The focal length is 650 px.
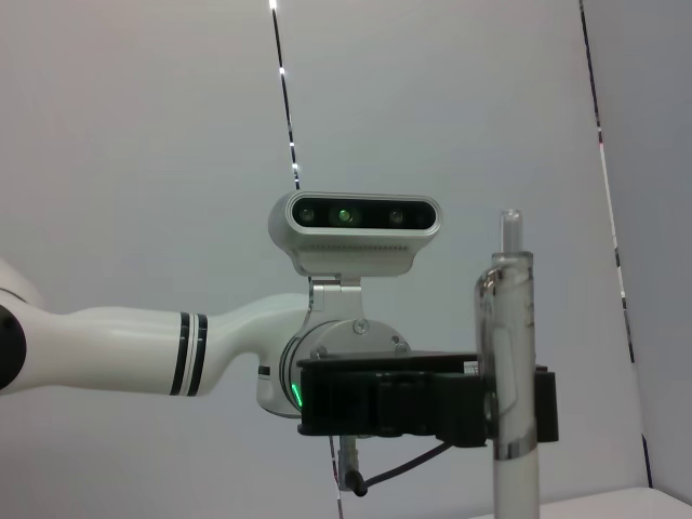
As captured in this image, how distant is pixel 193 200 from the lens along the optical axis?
0.809 metres

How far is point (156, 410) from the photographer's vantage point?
799 millimetres

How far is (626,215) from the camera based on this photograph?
823 millimetres

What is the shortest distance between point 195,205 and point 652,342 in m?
0.584

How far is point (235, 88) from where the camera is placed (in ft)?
2.692

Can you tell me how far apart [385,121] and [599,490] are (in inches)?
21.67

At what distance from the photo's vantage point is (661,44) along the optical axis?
27.99 inches

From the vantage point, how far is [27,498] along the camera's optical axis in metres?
0.768

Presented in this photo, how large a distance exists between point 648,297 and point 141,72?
2.213 ft

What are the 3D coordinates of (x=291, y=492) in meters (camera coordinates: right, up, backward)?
(-0.077, -0.287, -0.818)

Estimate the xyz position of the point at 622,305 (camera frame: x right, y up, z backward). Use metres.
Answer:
(0.350, -0.057, -0.857)

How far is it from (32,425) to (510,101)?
70.8 centimetres

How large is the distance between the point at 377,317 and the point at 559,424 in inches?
10.76

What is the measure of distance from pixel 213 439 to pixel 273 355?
38.5cm

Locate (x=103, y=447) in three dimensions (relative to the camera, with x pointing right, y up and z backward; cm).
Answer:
(-29.7, -22.1, -78.7)

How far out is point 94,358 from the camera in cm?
44.6

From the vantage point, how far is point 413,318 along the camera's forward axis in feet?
2.755

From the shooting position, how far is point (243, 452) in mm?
812
